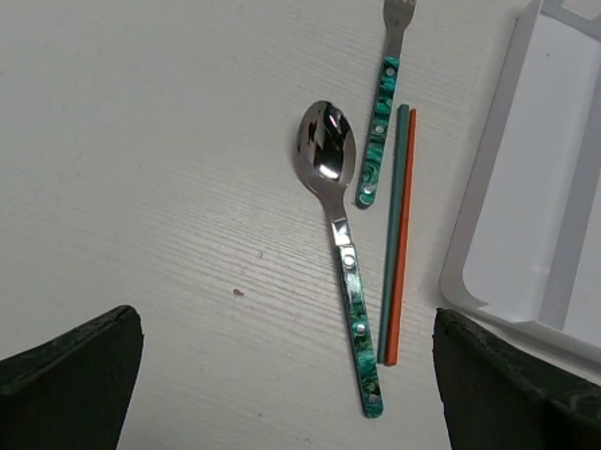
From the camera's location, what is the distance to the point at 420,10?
424mm

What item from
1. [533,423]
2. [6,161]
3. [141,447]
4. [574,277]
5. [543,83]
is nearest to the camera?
[533,423]

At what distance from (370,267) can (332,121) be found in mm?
102

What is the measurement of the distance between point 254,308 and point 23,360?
0.247m

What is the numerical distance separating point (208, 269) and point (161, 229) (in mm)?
41

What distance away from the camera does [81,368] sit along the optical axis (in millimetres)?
109

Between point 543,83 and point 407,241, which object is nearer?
point 407,241

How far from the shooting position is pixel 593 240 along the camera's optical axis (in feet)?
1.299

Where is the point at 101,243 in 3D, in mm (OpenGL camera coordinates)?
(-128, -12, -338)

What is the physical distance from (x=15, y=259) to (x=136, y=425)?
0.128 meters

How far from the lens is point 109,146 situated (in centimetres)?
35.5

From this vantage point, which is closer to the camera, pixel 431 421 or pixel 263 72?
pixel 431 421

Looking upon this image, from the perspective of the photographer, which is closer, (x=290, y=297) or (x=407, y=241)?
(x=290, y=297)

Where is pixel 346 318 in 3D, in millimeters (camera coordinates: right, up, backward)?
(31, -63, -350)

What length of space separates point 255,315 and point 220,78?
16.9 cm

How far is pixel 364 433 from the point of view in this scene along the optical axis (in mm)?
335

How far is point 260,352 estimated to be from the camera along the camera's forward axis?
0.337m

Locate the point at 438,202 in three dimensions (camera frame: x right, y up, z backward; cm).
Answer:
(10.0, 1.6, -38.5)

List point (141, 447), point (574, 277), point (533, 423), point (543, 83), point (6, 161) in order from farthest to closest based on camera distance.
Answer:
point (543, 83) → point (574, 277) → point (6, 161) → point (141, 447) → point (533, 423)

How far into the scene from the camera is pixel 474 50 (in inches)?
16.66

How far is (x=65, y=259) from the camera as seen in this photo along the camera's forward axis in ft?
1.089

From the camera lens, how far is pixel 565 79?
430 mm

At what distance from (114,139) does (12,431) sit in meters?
0.297
